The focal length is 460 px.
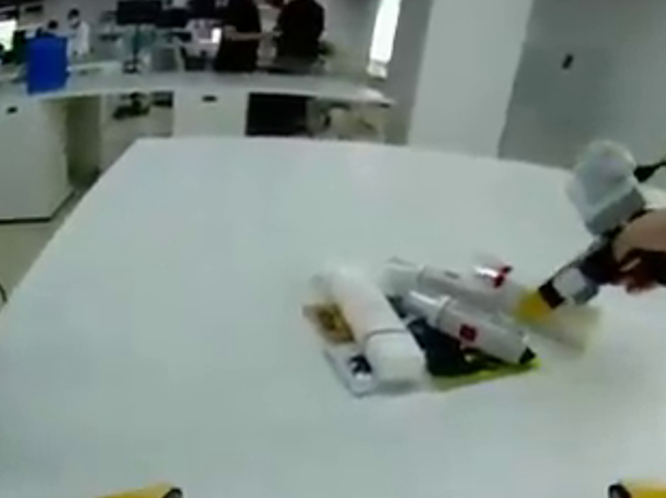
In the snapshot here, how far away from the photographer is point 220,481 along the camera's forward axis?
9.76 inches

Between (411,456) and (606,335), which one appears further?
(606,335)

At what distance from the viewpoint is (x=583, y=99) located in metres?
2.753

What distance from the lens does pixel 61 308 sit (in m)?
0.393

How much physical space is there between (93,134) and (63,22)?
335.2 centimetres

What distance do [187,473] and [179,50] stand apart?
12.186 feet

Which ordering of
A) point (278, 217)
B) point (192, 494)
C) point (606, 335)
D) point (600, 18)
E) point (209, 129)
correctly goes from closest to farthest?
point (192, 494)
point (606, 335)
point (278, 217)
point (209, 129)
point (600, 18)

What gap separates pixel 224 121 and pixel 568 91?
7.863ft

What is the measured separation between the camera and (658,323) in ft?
1.574

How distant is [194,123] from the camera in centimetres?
224.0

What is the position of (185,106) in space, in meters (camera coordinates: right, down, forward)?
(-0.769, -0.747, 2.197)

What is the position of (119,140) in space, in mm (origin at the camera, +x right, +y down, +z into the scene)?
(-1892, -985, 3628)

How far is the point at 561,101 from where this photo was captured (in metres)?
2.955

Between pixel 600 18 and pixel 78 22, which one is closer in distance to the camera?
pixel 600 18

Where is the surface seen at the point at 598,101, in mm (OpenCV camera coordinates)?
(1775, -1066, 2629)

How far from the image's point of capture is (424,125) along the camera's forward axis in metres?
2.815

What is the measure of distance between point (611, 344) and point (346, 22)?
6.046 metres

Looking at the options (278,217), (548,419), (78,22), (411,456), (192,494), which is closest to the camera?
(192,494)

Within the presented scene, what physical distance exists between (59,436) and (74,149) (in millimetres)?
2923

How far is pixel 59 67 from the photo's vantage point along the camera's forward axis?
2.193 metres

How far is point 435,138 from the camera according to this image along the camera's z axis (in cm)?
287.5

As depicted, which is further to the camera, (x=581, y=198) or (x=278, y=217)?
(x=278, y=217)

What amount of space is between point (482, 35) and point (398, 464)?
2892mm
